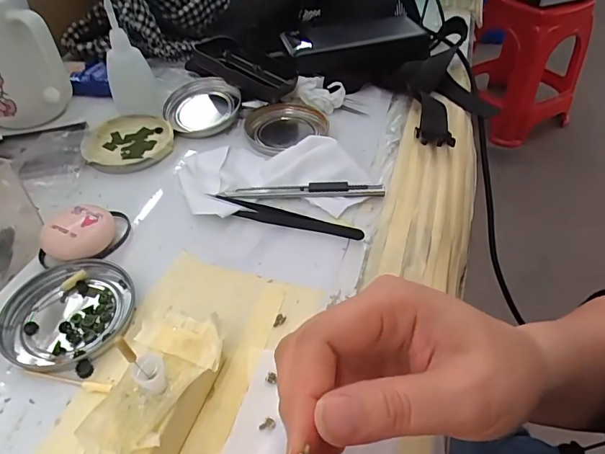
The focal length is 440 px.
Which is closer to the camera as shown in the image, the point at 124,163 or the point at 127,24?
the point at 124,163

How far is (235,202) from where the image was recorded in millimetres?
353

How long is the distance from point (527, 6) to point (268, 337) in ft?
5.306

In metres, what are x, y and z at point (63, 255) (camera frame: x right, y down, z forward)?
(-0.164, 0.020, 0.306)

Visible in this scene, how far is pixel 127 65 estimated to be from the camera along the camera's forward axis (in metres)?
0.423

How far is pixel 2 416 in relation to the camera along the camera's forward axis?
0.242 m

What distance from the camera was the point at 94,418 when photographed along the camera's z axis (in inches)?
7.90

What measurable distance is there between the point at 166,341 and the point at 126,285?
85 millimetres

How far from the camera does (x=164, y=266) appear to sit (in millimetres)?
312

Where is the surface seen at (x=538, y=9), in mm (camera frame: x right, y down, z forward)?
(783, -721, 1474)

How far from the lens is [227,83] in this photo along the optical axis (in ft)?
1.461

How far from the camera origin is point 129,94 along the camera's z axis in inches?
17.35

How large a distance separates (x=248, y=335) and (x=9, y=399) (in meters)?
0.136

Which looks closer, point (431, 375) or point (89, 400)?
point (431, 375)

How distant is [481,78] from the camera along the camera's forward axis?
6.795 ft

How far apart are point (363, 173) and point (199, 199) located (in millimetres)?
134

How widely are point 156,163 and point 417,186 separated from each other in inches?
8.92

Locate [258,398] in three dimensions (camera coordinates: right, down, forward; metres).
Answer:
(-0.024, 0.094, 0.243)

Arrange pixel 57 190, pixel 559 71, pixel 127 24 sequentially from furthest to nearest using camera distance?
pixel 559 71 > pixel 127 24 > pixel 57 190

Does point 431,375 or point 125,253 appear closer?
point 431,375

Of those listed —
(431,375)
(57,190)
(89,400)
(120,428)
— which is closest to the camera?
(431,375)

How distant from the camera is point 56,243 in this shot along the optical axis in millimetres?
305
